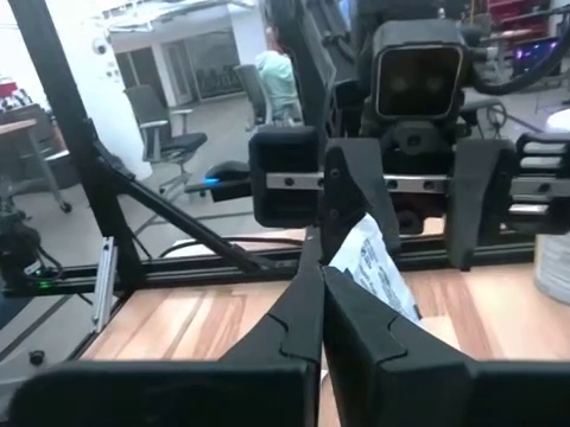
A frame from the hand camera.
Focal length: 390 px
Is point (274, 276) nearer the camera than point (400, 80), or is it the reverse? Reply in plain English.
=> Of point (274, 276) and point (400, 80), the camera is closer to point (400, 80).
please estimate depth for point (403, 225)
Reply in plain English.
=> The distance between the lens and point (403, 225) is 242 mm.
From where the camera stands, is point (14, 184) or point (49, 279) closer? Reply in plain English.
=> Depth-wise, of point (14, 184) and point (49, 279), the nearer is point (49, 279).
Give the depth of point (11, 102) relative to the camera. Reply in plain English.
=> The distance between the camera and point (11, 102) comes out to 3617 mm.
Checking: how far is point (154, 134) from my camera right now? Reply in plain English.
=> From where the picture was taken, point (154, 134) is about 3500 mm away.
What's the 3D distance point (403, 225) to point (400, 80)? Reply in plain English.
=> The vector from point (403, 225) to point (400, 80) has a length of 87 mm.
